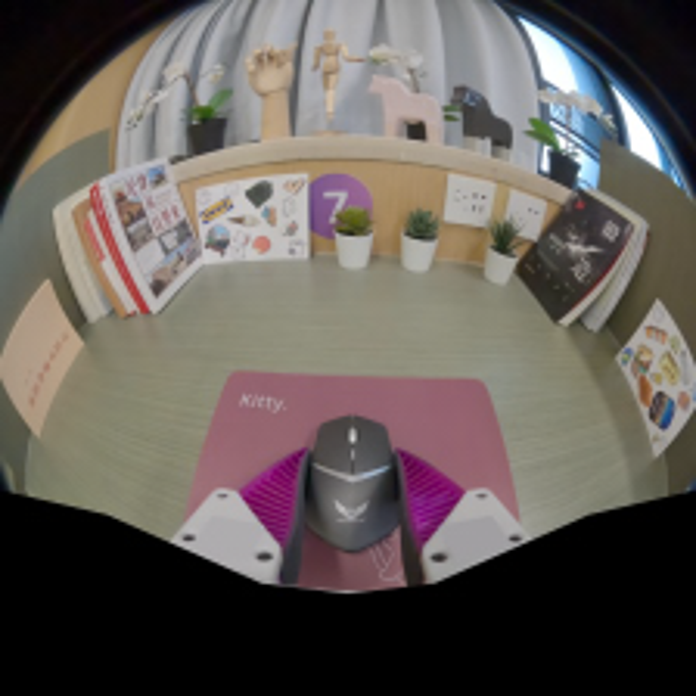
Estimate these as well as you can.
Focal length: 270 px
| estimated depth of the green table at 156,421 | 0.215 m |
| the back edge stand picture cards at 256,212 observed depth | 0.402 m |
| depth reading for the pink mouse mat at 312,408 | 0.236 m |
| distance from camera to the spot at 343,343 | 0.300 m |
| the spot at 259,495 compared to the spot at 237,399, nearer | the spot at 259,495 |
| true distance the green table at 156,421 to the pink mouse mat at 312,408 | 0.163 m |
